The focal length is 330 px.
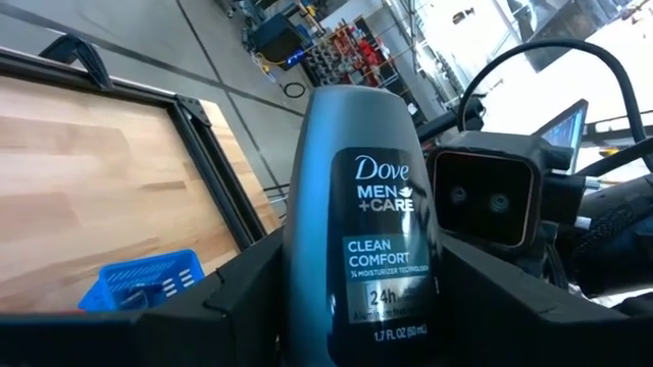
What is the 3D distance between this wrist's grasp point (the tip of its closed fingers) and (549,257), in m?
0.118

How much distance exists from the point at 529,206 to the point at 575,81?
415.1 cm

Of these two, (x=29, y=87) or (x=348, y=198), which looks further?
(x=29, y=87)

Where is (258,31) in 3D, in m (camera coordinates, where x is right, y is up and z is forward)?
(-0.777, 1.709, 3.614)

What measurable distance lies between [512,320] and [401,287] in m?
0.025

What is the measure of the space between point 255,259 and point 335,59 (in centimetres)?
428.0

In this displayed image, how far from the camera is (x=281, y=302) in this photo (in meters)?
0.088

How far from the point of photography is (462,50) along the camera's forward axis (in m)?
4.018

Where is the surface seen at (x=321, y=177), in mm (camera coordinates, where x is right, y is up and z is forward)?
(-2, 2, 90)

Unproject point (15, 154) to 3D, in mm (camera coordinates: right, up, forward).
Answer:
(-325, 33, 339)

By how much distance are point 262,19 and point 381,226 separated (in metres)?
4.039

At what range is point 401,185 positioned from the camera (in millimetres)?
91

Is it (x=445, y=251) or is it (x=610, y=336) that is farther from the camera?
(x=445, y=251)

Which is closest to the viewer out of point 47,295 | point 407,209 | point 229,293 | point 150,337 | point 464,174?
point 150,337

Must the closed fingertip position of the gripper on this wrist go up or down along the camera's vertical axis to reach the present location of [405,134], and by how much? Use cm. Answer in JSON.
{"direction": "up", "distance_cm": 3.5}

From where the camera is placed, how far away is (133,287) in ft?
1.136

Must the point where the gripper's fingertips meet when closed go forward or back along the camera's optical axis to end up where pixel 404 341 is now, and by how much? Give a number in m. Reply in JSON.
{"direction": "back", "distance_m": 0.032}

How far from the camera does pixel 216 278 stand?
7.0cm

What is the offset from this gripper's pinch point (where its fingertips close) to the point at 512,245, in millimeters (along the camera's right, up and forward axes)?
(76, -9, 45)

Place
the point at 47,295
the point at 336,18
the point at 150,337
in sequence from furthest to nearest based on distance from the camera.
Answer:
the point at 336,18
the point at 47,295
the point at 150,337

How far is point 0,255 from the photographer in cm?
28.6

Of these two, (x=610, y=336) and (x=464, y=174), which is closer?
(x=610, y=336)

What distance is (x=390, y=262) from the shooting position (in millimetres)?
83

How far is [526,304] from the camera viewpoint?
0.061m

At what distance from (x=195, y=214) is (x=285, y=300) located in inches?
19.11

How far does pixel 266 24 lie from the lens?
3.600 metres

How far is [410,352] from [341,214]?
0.037 metres
